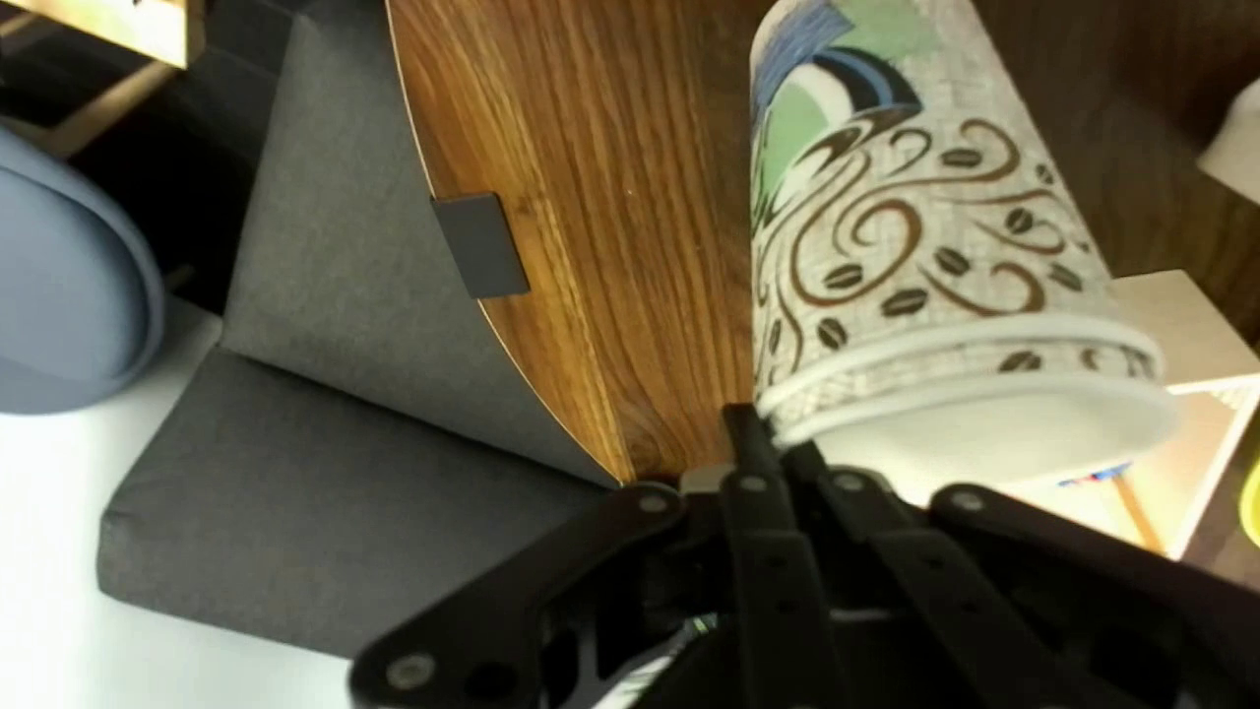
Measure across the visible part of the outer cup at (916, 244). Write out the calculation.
True span: about 6.8 cm
Edges: (752, 247), (1092, 241)
Apparent span = sqrt((1092 - 752)^2 + (247 - 241)^2) = 340 px
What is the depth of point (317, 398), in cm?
133.8
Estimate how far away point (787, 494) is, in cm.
12.3
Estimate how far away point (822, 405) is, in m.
0.136
